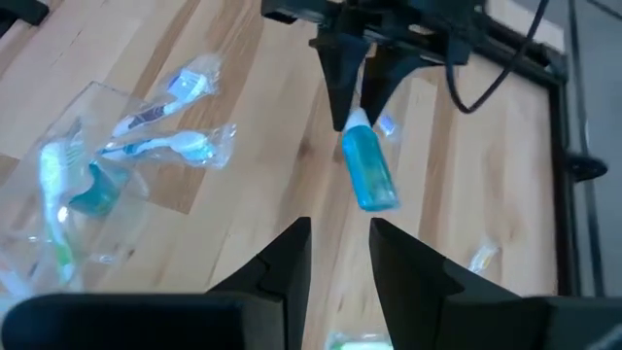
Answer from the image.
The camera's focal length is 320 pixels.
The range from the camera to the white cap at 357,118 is 26.5 centimetres.
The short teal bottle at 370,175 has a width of 2.8 centimetres.
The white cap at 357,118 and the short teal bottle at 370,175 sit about 5.7 centimetres from each other.
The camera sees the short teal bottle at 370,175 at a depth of 23.6 centimetres.
